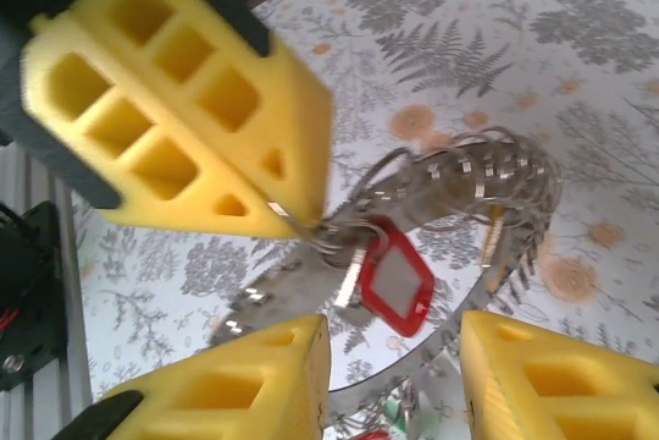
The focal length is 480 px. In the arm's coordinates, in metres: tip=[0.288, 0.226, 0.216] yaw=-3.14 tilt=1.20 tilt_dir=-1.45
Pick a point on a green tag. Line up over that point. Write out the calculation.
Green tag: pixel (393, 412)
Where the gripper would land: below the picture
Gap right in the picture ≈ -0.060 m
Gap up in the picture ≈ 0.037 m
Picture right, in the arm's axes = (cos(yaw), sin(yaw)) = (cos(-3.14), sin(-3.14)) = (-1.000, -0.002)
Picture up, in the arm's axes = (-sin(yaw), cos(yaw)) = (0.002, -1.000)
Move = gap right × picture right + gap up × picture up = -0.060 × (-1.000, -0.002) + 0.037 × (0.002, -1.000) = (0.060, -0.037) m
Goal = tip + move = (0.288, 0.226) + (0.060, -0.037) = (0.348, 0.189) m
Distance to move = √(0.060² + (-0.037)²) = 0.070 m
Lined up already (within 0.02 m)? 0.070 ≥ 0.02, so no
